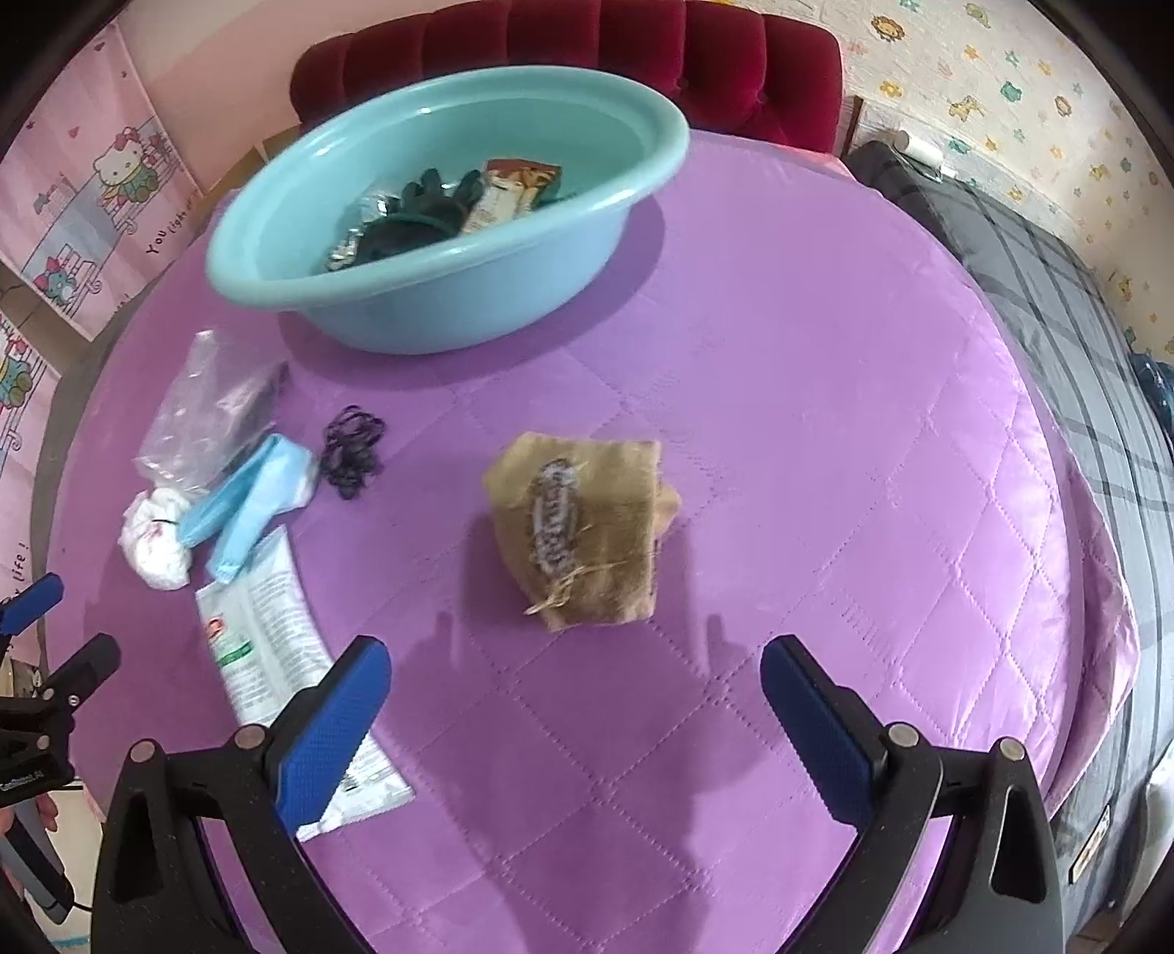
the tan knitted sock est. width = 68 mm
the tan knitted sock at (580, 511) to the purple cover at (613, 789) straight line = 110 mm
camera-to-tan knitted sock distance = 156 mm
